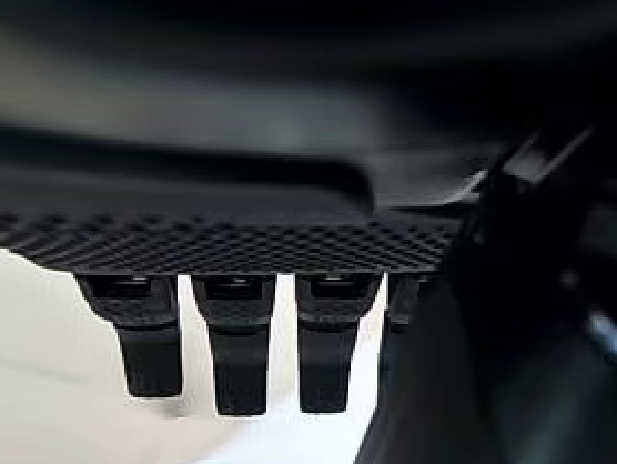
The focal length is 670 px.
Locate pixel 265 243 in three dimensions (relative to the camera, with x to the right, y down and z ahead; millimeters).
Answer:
(-5, 1, 81)

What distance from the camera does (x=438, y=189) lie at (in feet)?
0.215

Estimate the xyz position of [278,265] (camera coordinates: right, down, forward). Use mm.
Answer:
(-4, 5, 91)

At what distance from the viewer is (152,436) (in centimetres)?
43.2

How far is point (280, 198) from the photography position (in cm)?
6.6

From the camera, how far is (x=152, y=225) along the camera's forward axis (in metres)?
0.076

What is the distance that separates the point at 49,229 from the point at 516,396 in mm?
55

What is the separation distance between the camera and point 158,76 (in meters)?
0.052

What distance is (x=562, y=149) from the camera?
0.057 metres

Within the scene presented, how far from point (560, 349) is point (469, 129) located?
0.062ft

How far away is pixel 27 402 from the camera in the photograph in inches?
16.99

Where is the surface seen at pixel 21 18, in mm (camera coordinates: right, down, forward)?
(-19, -14, 48)

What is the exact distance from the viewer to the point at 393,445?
6.3 cm

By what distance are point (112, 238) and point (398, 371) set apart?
0.040 m

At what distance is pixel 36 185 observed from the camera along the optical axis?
0.066m
